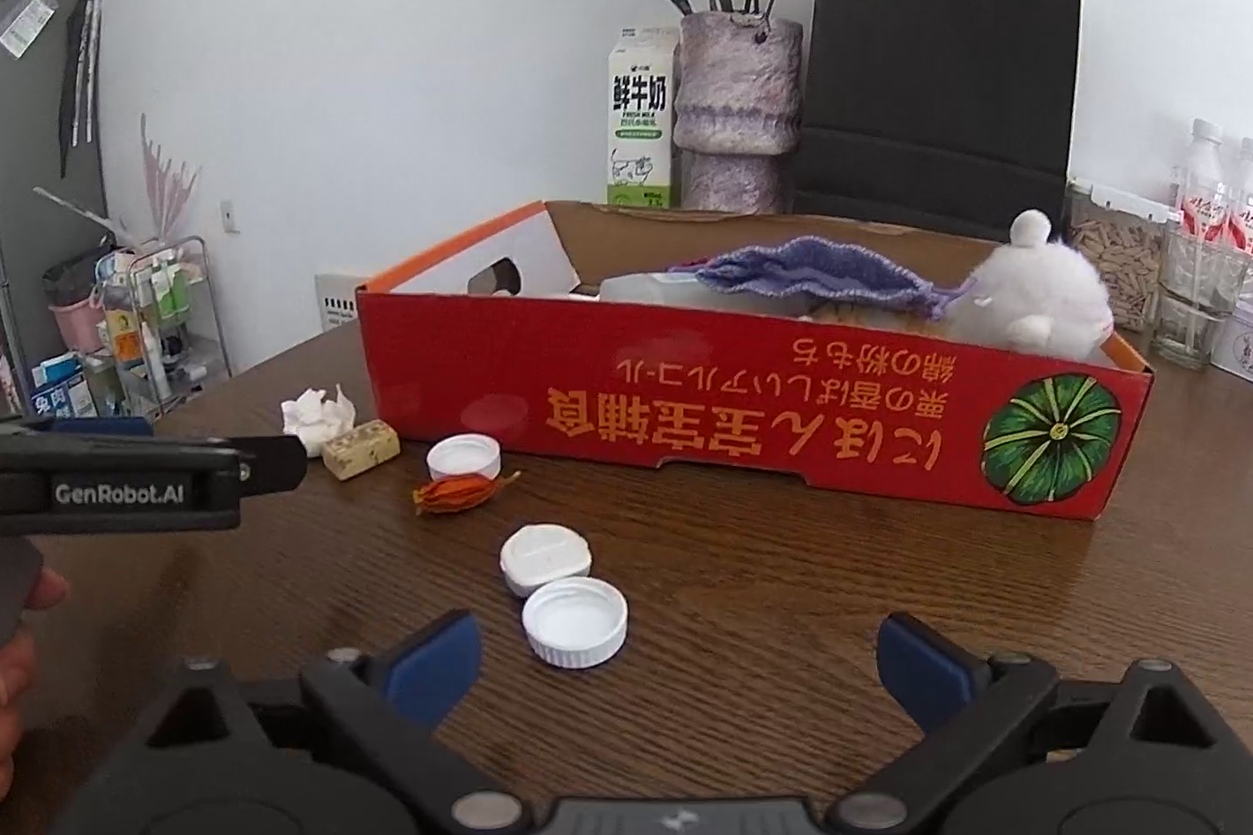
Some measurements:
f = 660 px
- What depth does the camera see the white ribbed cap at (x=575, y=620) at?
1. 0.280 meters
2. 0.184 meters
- 2. 0.184 meters
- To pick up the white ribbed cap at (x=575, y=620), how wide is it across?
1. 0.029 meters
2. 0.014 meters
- 1. 0.029 meters
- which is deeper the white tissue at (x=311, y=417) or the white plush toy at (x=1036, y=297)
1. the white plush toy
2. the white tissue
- 2. the white tissue
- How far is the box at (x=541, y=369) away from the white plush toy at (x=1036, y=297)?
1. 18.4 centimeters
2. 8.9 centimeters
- 1. 18.4 centimeters
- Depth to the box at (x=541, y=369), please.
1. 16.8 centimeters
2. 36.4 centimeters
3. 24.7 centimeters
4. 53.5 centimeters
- 3. 24.7 centimeters
